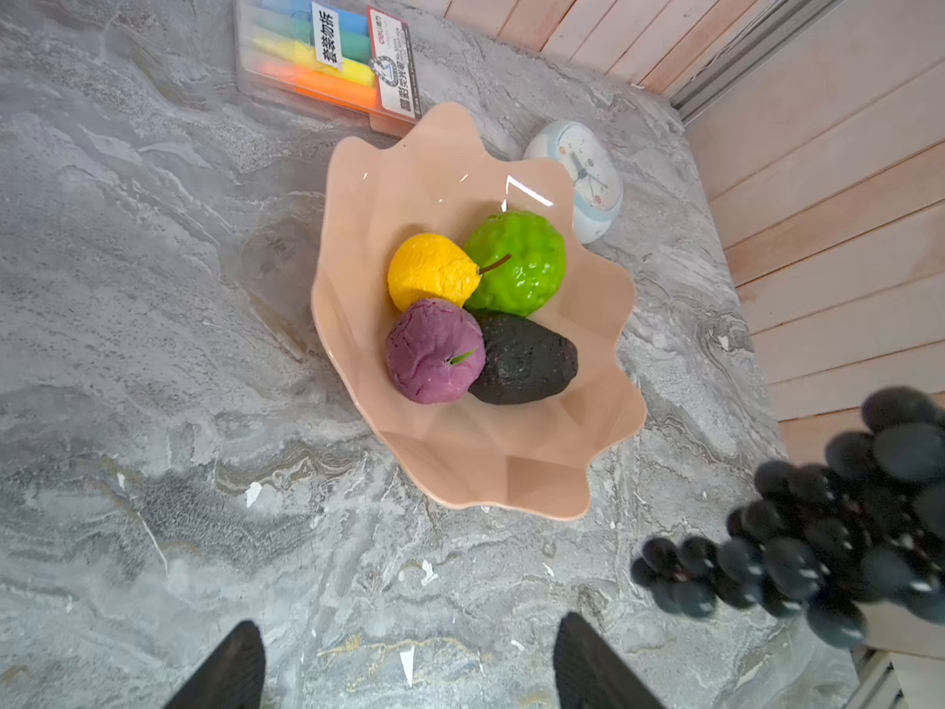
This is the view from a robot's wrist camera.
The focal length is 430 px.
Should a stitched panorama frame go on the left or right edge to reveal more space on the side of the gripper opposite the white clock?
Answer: Left
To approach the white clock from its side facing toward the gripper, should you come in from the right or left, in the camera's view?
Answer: Left
